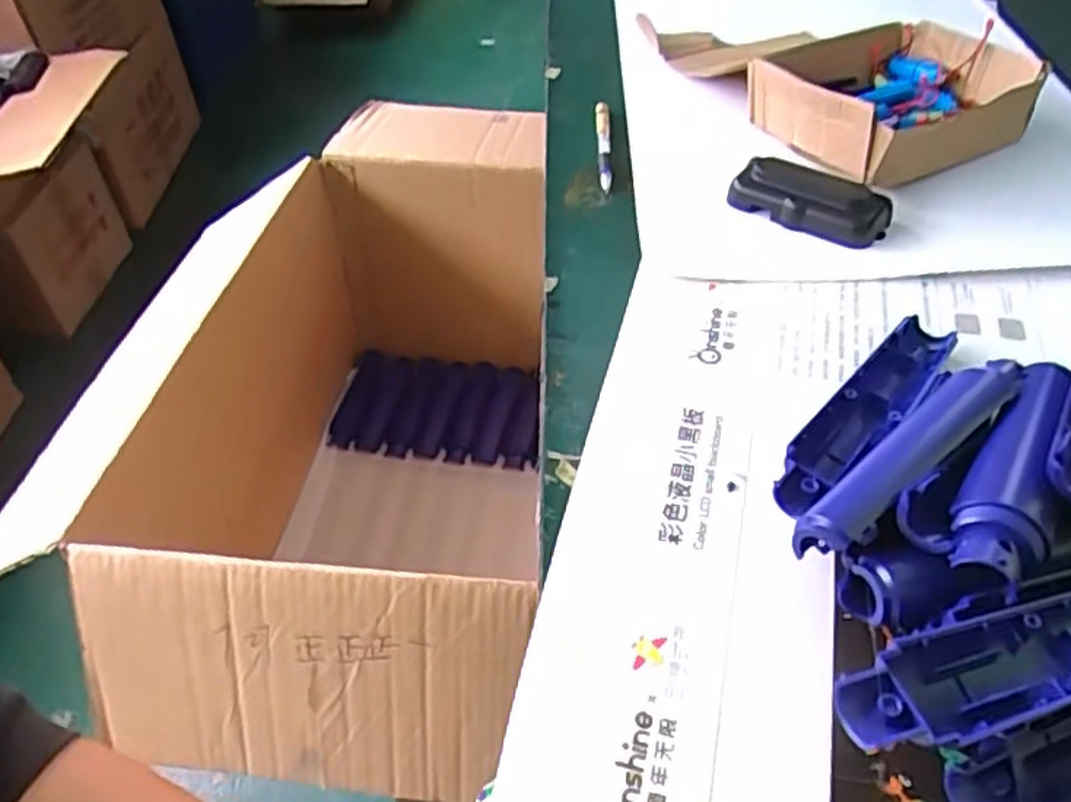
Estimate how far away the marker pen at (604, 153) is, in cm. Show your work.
Edge pixels: (601, 101), (606, 194)
Physical size across the line of sight ~ 7.5 cm
Apparent size = sqrt((606 - 601)**2 + (194 - 101)**2) = 93 px
Focal length ~ 830 px
Depth = focal length * physical size / apparent size = 830 * 7.5 / 93 = 66.9 cm
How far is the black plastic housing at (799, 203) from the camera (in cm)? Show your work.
Edge pixels: (733, 177), (889, 226)
Physical size across the line of sight ~ 11.5 cm
Apparent size = sqrt((889 - 733)**2 + (226 - 177)**2) = 164 px
Depth = focal length * physical size / apparent size = 830 * 11.5 / 164 = 58.2 cm
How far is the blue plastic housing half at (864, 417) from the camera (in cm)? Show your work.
Edge pixels: (951, 332), (784, 513)
Physical size across the line of sight ~ 13.1 cm
Apparent size = sqrt((951 - 784)**2 + (513 - 332)**2) = 246 px
Depth = focal length * physical size / apparent size = 830 * 13.1 / 246 = 44.2 cm
